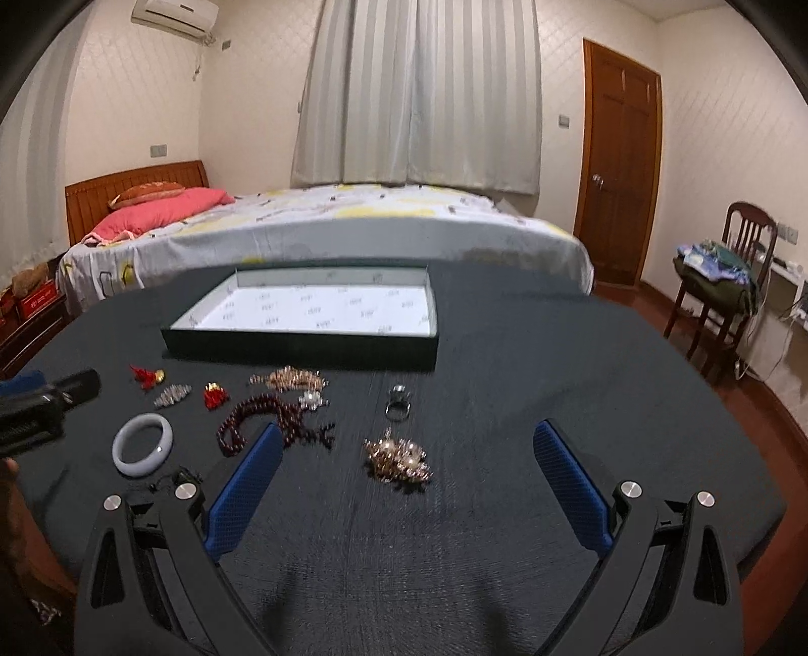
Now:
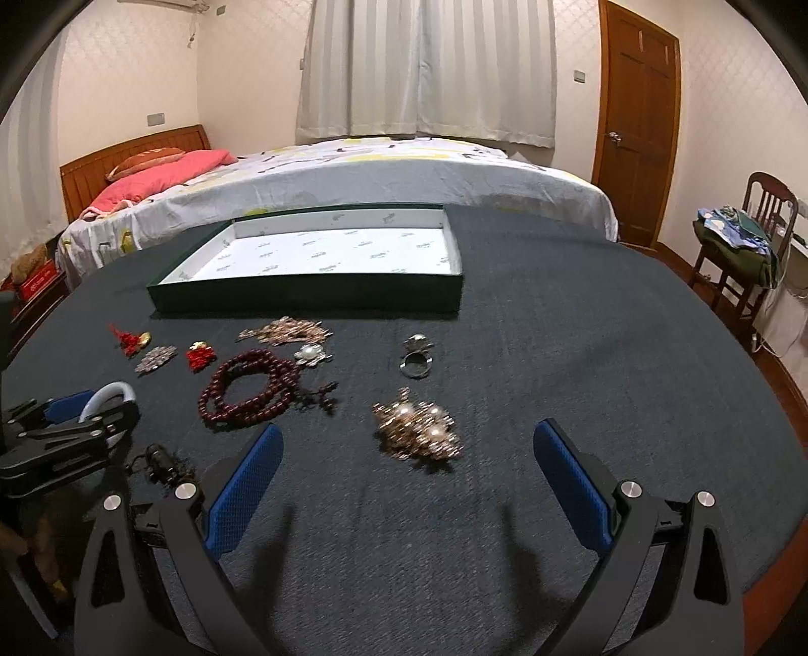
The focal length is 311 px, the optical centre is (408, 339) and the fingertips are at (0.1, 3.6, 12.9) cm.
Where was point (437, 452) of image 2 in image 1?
[412, 477]
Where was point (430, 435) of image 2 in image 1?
[407, 464]
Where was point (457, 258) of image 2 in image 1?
[435, 318]
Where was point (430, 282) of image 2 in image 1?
[410, 342]
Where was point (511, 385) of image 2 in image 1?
[476, 426]
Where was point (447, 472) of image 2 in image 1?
[420, 492]
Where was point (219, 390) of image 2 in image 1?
[235, 426]
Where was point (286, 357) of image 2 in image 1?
[291, 401]
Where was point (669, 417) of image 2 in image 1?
[625, 447]
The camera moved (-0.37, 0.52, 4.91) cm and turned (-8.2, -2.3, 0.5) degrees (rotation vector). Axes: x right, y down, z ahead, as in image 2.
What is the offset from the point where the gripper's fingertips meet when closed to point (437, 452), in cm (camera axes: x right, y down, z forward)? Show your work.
In image 1: (412, 477)
Lens distortion: too large to triangulate
Depth by eye ≈ 14.5 cm
Right of the camera ≈ 1.4 cm
Down from the camera ≈ 5.6 cm
Offset = (right, down, depth) - fingertips = (1.4, 5.6, 14.5) - (0.1, 3.6, 12.9) = (1.3, 2.0, 1.6) cm
Would the fingertips close on that exact spot? no
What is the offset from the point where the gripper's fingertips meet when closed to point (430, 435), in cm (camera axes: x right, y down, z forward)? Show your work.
In image 1: (407, 464)
Lens distortion: too large to triangulate
Depth by eye ≈ 14.7 cm
Right of the camera ≈ 1.1 cm
Down from the camera ≈ 4.7 cm
Offset = (right, down, depth) - fingertips = (1.1, 4.7, 14.7) - (0.1, 3.6, 12.9) = (1.0, 1.1, 1.8) cm
Would the fingertips close on that exact spot? maybe
